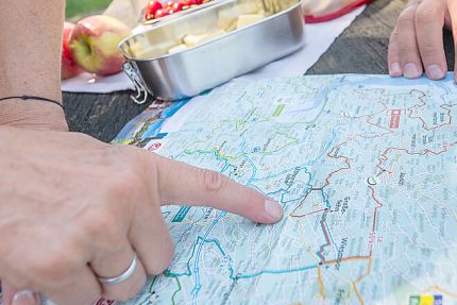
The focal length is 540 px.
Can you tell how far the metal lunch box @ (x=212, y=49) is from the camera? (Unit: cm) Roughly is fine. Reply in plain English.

The metal lunch box @ (x=212, y=49) sits about 50 cm away.

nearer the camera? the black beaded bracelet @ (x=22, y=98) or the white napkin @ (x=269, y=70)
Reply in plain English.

Should be the black beaded bracelet.

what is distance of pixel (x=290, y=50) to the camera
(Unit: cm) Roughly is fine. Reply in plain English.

About 56 cm.

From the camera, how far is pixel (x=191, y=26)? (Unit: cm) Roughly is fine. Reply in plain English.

Looks like 58 cm.

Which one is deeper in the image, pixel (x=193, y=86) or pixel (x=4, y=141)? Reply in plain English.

Pixel (x=193, y=86), it's more distant.

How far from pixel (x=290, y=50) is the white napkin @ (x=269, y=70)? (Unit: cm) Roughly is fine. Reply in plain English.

Roughly 3 cm in a straight line.

